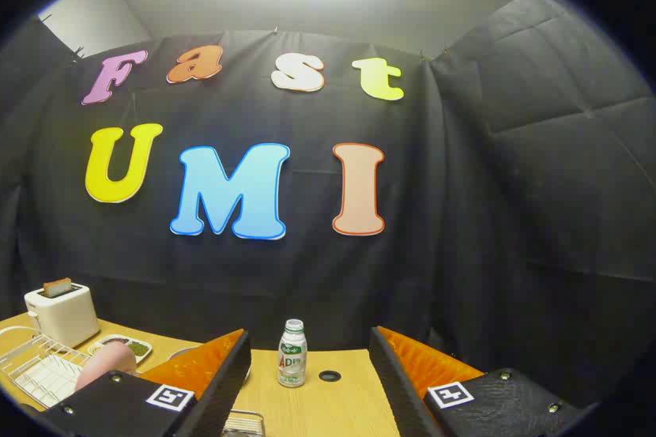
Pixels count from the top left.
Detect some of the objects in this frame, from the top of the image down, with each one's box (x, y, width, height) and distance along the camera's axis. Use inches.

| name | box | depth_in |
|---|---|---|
| yellow letter U | [85, 123, 78, 80] | 24.3 |
| blue letter M | [170, 143, 120, 96] | 26.6 |
| white green bottle | [277, 319, 30, 68] | 17.5 |

